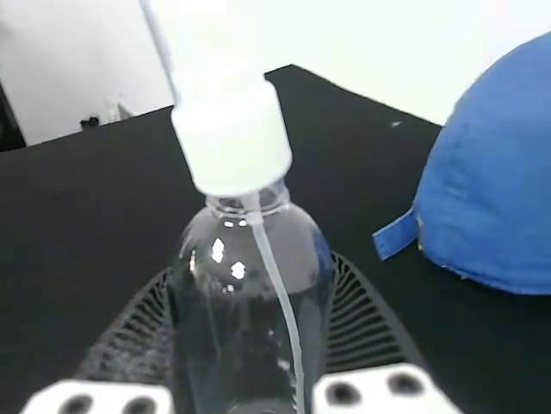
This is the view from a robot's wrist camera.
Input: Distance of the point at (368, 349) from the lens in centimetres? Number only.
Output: 8.8
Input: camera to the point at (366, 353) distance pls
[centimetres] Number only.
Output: 8.7
